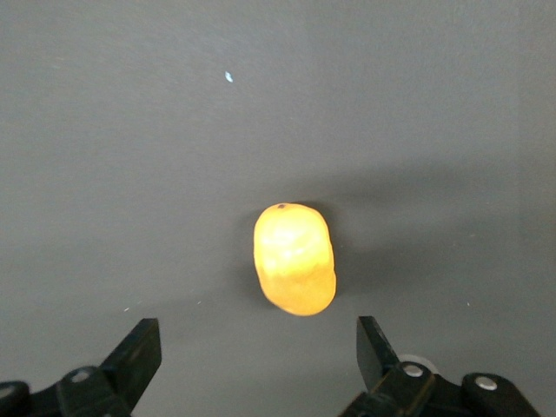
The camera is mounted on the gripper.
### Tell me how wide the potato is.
2.3 inches.

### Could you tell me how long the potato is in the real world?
3.3 inches.

